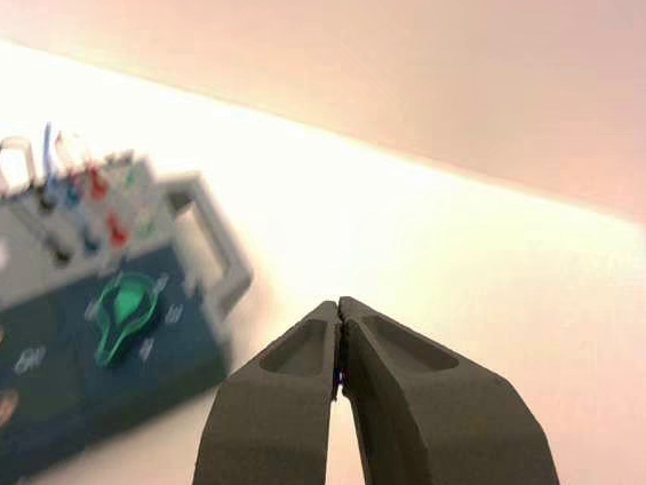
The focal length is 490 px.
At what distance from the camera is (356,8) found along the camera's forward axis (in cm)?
45.7

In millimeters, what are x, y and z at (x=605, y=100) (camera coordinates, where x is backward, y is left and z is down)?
(-465, -270, -137)

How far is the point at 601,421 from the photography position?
45.1cm

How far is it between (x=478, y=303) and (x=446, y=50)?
253 mm

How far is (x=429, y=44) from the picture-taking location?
0.467 meters

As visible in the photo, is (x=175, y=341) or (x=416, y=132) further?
(x=416, y=132)

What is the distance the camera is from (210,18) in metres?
0.508

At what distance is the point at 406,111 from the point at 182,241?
286 millimetres

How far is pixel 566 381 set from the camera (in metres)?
0.467

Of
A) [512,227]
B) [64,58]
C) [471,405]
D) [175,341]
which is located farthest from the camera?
[64,58]

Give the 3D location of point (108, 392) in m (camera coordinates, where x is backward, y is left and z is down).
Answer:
(-0.341, 0.152, 0.106)

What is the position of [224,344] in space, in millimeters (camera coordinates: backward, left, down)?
(-371, 75, 78)

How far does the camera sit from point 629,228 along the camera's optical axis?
572 mm

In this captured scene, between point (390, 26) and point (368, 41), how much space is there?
1.06 inches

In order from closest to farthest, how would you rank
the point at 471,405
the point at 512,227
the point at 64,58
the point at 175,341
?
the point at 471,405, the point at 175,341, the point at 512,227, the point at 64,58

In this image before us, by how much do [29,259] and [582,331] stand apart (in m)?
0.517

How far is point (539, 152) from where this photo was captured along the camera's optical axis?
1.755 ft

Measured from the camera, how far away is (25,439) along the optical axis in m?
0.321

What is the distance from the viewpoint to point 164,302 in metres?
0.380

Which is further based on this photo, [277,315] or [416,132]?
[416,132]

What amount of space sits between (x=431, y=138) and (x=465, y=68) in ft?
0.326

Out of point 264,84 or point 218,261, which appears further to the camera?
point 264,84

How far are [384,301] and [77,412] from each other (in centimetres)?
28.6
